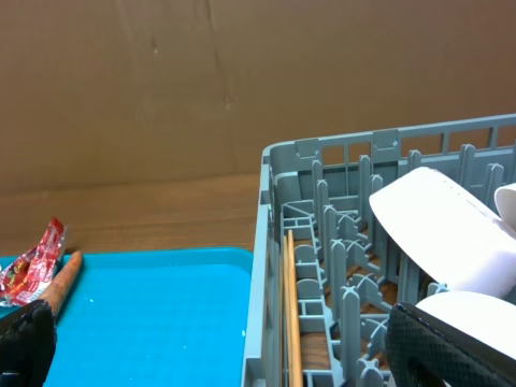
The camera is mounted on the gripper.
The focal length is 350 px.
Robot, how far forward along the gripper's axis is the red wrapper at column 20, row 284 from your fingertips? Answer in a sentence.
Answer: The gripper's remaining advance to be level with the red wrapper at column 20, row 284 is 264 millimeters.
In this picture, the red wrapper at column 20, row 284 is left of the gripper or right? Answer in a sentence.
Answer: To bring the tool in line with the red wrapper at column 20, row 284, nudge it left.
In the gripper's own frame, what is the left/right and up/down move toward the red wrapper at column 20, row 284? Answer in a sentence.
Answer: In the gripper frame, pointing the fingers straight at the red wrapper at column 20, row 284 calls for a shift of 244 millimeters to the left and 207 millimeters down.
